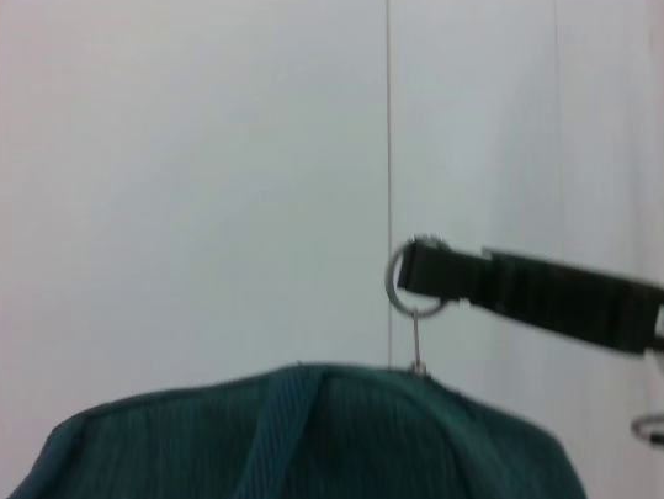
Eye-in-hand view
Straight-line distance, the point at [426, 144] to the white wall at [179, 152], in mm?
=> The distance is about 316mm.
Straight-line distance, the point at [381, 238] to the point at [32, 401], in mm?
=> The distance is about 355mm.
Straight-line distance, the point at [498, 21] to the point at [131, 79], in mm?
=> The distance is about 543mm.
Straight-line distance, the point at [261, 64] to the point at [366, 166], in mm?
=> The distance is about 145mm.
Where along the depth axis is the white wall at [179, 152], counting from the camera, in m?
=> Looks like 0.525m.
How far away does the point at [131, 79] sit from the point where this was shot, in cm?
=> 50.1cm from the camera.
